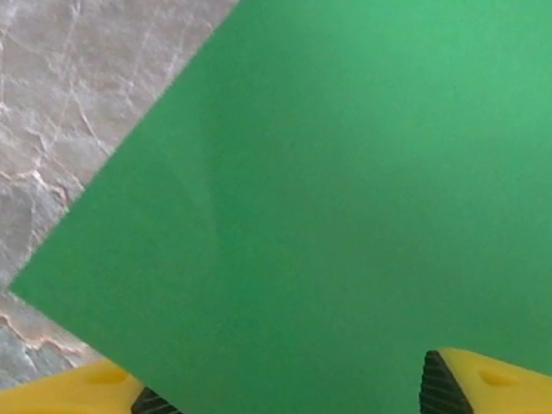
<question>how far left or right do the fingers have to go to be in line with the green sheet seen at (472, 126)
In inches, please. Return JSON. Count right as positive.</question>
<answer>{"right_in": 1.3}</answer>
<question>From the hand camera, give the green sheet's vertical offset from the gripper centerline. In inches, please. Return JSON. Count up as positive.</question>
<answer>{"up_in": 1.1}</answer>
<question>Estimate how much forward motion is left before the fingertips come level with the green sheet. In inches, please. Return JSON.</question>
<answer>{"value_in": 1.4}</answer>
